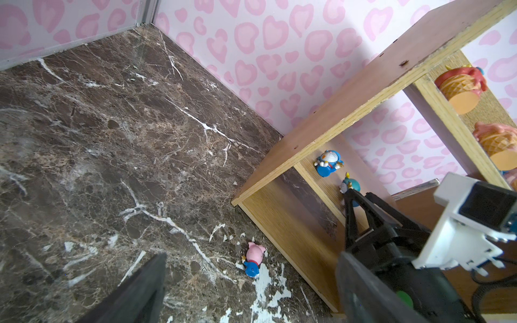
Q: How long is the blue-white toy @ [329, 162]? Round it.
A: Roughly 0.04m.
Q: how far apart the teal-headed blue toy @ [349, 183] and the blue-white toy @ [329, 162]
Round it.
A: Straight line: 0.04m.
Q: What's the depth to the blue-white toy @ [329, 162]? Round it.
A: The blue-white toy @ [329, 162] sits about 0.28m away.
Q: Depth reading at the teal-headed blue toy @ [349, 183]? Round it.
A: It's roughly 0.28m from the lens.
